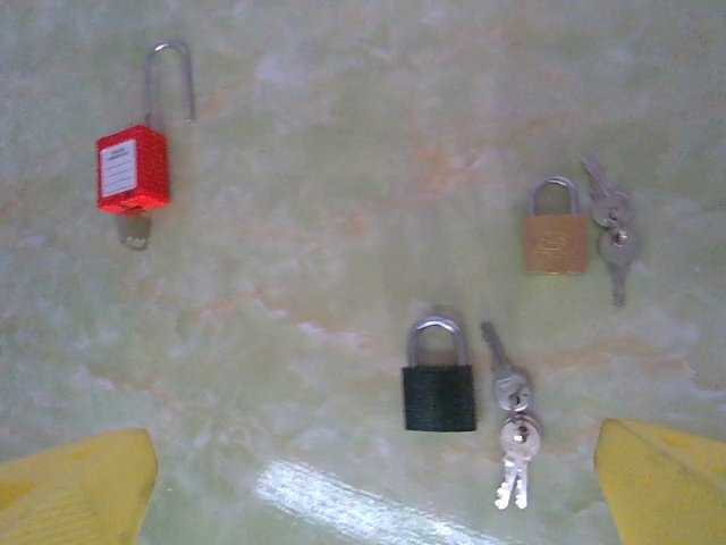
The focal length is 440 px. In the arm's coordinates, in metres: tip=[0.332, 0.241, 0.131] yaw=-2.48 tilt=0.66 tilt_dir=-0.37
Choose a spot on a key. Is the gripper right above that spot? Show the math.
Key: at (511, 383)
Spot straight below the gripper: (465, 382)
Gap right in the picture ≈ 0.018 m
Gap up in the picture ≈ -0.001 m
Picture right, in the arm's axes = (cos(yaw), sin(yaw)) = (cos(-2.48), sin(-2.48)) = (-0.789, -0.614)
Picture up, in the arm's axes = (-sin(yaw), cos(yaw)) = (0.614, -0.789)
Move = gap right × picture right + gap up × picture up = 0.018 × (-0.789, -0.614) + (-0.001) × (0.614, -0.789) = (-0.015, -0.010) m
Goal = tip + move = (0.332, 0.241) + (-0.015, -0.010) = (0.317, 0.231) m
Length of the move = √((-0.015)² + (-0.010)²) = 0.018 m
Lined up (within 0.02 m)? 0.018 < 0.02, so yes
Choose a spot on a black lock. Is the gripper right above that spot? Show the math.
Black lock: at (437, 391)
Spot straight below the gripper: (465, 382)
Gap right in the picture ≈ -0.012 m
Gap up in the picture ≈ -0.004 m
Picture right, in the arm's axes = (cos(yaw), sin(yaw)) = (cos(-2.48), sin(-2.48)) = (-0.789, -0.614)
Picture up, in the arm's axes = (-sin(yaw), cos(yaw)) = (0.614, -0.789)
Move = gap right × picture right + gap up × picture up = -0.012 × (-0.789, -0.614) + (-0.004) × (0.614, -0.789) = (0.007, 0.011) m
Goal = tip + move = (0.332, 0.241) + (0.007, 0.011) = (0.339, 0.252) m
Length of the move = √(0.007² + 0.011²) = 0.013 m
Lined up (within 0.02 m)? 0.013 < 0.02, so yes
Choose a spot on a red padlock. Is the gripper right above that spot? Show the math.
Red padlock: at (132, 170)
Spot straight below the gripper: (465, 382)
Gap right in the picture ≈ -0.183 m
Gap up in the picture ≈ 0.118 m
Picture right, in the arm's axes = (cos(yaw), sin(yaw)) = (cos(-2.48), sin(-2.48)) = (-0.789, -0.614)
Picture up, in the arm's axes = (-sin(yaw), cos(yaw)) = (0.614, -0.789)
Move = gap right × picture right + gap up × picture up = -0.183 × (-0.789, -0.614) + 0.118 × (0.614, -0.789) = (0.217, 0.019) m
Goal = tip + move = (0.332, 0.241) + (0.217, 0.019) = (0.549, 0.260) m
Length of the move = √(0.217² + 0.019²) = 0.218 m
Lined up (within 0.02 m)? 0.218 ≥ 0.02, so no
